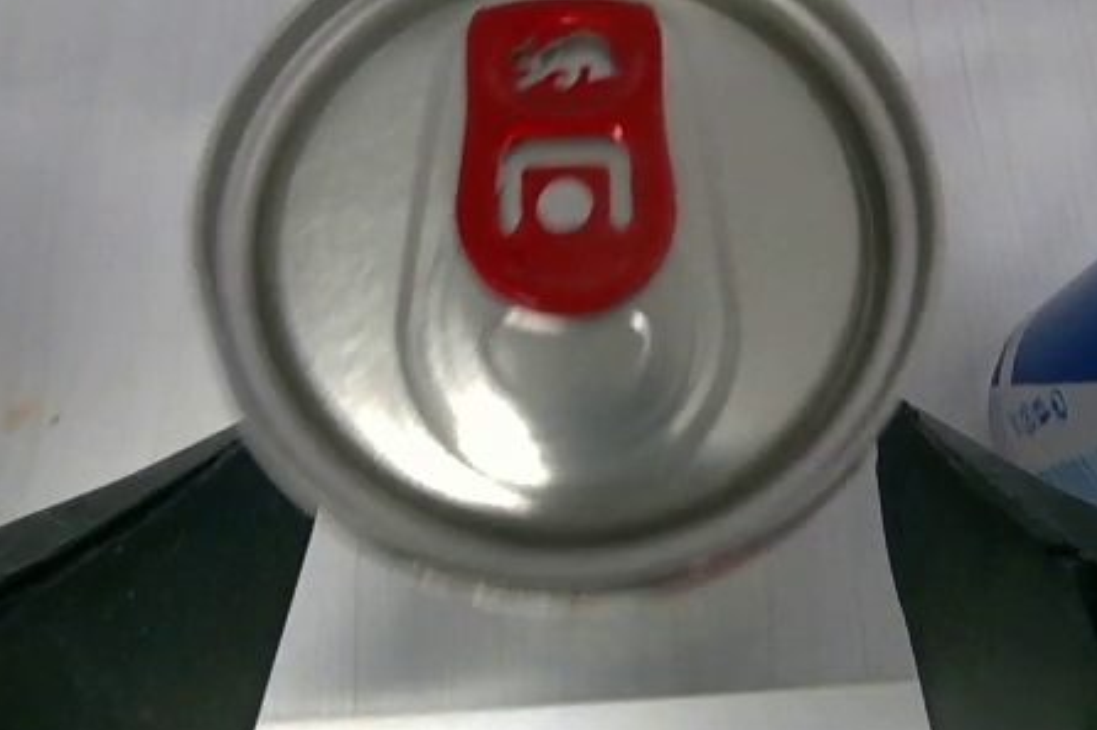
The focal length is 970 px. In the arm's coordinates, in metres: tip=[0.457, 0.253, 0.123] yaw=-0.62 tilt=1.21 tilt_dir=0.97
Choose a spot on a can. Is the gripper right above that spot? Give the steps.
Can: at (458, 298)
Where the gripper would land: (595, 427)
Error right in the picture ≈ -0.010 m
Error up in the picture ≈ 0.003 m
Picture right, in the arm's axes = (cos(yaw), sin(yaw)) = (cos(-0.62), sin(-0.62)) = (0.814, -0.581)
Picture up, in the arm's axes = (-sin(yaw), cos(yaw)) = (0.581, 0.814)
Move = error right * picture right + error up * picture up = -0.010 * (0.814, -0.581) + 0.003 * (0.581, 0.814) = (-0.006, 0.008) m
New position = tip + move = (0.457, 0.253) + (-0.006, 0.008) = (0.451, 0.261) m
Length of the move = sqrt((-0.006)^2 + 0.008^2) = 0.010 m
Lined up (within 0.02 m)? 0.010 < 0.02, so yes
